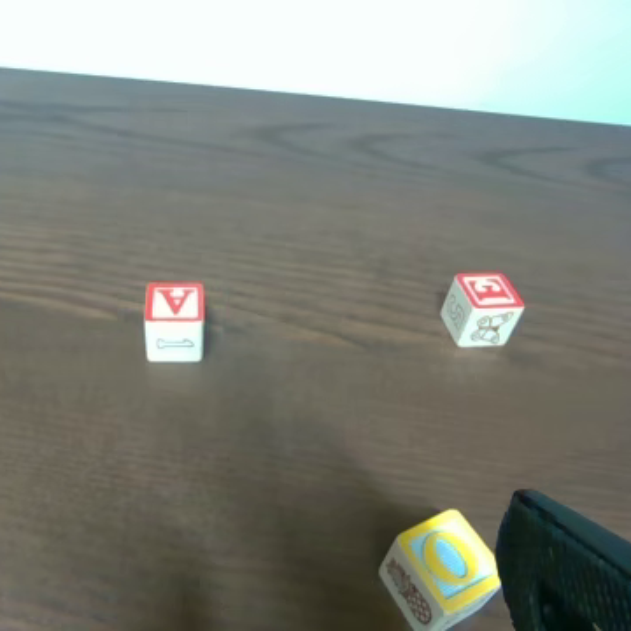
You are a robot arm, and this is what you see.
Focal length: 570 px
Prompt: Suppose a sheet of paper hides the photo's right half. Would most of the block at (437,570) be hidden?
Response: yes

Prompt: Name the side of the cube at (172,300) where the block at (437,570) is, left or right.
Response: right

Prompt: If an editor dragged the two together until they overlapped, respecting occlusion by depth, which of the block at (437,570) or the cube at (172,300) would get covered?
Response: the cube

